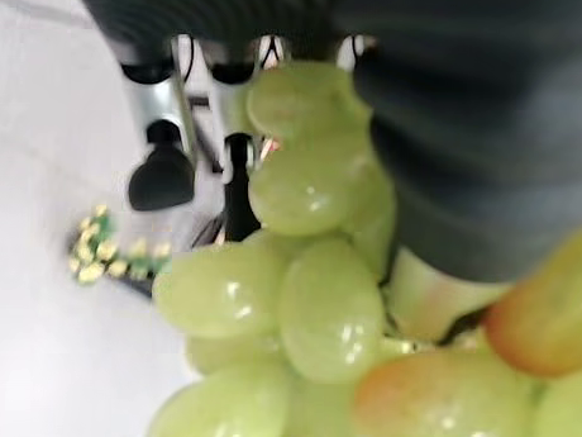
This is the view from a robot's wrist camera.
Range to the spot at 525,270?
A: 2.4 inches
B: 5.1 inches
A
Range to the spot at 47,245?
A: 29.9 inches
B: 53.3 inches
A
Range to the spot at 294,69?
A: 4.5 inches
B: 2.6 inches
A
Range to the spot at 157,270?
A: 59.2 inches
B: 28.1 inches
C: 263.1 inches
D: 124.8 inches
B
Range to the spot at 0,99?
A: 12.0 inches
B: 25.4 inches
B
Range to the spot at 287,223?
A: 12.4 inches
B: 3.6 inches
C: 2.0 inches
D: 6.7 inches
B
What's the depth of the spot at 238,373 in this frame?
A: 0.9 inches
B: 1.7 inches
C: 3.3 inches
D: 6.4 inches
C
